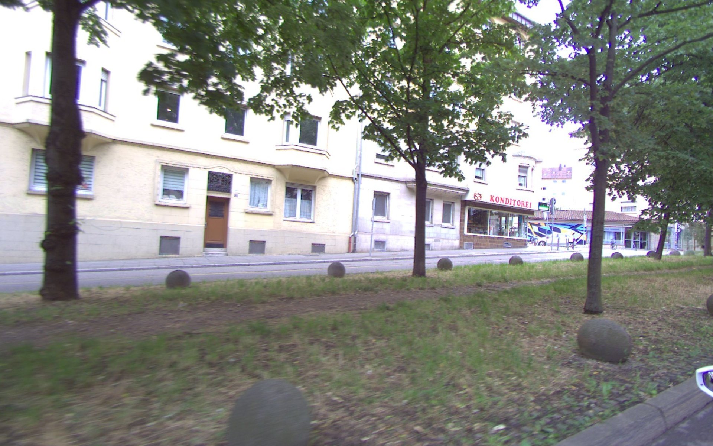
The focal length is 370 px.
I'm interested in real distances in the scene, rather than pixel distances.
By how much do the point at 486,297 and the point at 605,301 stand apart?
2215mm

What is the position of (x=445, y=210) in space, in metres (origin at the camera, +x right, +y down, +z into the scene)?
(5.85, -1.02, 24.77)

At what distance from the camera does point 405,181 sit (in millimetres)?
22410

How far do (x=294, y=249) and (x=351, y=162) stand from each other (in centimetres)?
564

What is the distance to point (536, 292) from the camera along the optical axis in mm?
7304

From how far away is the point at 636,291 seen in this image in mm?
7654

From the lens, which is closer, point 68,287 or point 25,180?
point 68,287

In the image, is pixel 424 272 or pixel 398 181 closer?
pixel 424 272

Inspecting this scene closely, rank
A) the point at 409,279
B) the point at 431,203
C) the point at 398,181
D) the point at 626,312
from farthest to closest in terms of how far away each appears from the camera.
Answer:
the point at 431,203
the point at 398,181
the point at 409,279
the point at 626,312

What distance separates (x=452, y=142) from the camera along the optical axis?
922 cm

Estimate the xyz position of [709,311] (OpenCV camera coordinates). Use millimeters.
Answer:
(5827, 1371, 6075)

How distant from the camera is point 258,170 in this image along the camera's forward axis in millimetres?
17933

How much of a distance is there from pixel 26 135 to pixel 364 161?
1467 centimetres

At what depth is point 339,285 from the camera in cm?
776

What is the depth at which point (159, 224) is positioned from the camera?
15.7m

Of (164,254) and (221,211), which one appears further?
(221,211)

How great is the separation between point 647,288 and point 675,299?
2.55 ft

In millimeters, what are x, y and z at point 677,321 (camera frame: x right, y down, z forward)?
(4719, 1360, 5427)

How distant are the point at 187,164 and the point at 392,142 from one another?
10684 mm

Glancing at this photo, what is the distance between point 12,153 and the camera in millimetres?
13347

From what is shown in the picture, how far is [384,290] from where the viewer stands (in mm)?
7637

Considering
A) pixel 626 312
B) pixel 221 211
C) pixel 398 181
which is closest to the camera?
pixel 626 312

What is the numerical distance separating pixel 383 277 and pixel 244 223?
10832 mm
